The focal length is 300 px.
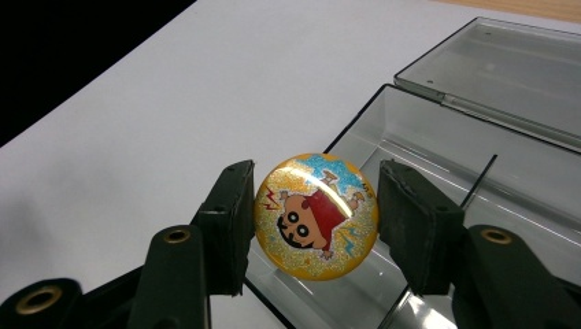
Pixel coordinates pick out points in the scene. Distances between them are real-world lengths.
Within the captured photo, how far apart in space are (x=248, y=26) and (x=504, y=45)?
9.21 inches

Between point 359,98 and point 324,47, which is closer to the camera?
point 359,98

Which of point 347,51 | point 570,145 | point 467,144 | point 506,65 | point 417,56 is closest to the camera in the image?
point 570,145

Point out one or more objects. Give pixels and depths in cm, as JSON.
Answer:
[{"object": "glittery round cartoon badge", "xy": [315, 217], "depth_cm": 8.8}]

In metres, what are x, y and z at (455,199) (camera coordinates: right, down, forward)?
(0.089, 0.019, 0.160)

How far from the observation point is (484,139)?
0.466 ft

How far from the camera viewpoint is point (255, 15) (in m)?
0.328

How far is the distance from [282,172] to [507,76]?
18.5 centimetres

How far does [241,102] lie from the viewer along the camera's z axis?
0.833ft

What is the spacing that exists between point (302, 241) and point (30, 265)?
237 mm

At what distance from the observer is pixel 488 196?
15.5 centimetres

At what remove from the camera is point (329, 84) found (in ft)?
0.780

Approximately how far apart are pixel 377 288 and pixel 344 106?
0.419 feet

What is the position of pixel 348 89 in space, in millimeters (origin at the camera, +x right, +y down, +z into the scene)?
(45, -57, 229)

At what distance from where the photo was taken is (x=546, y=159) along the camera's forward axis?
12.8 cm

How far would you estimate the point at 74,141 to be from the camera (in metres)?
0.287

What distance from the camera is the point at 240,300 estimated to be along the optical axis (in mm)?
163

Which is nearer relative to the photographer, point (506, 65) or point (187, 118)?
point (506, 65)
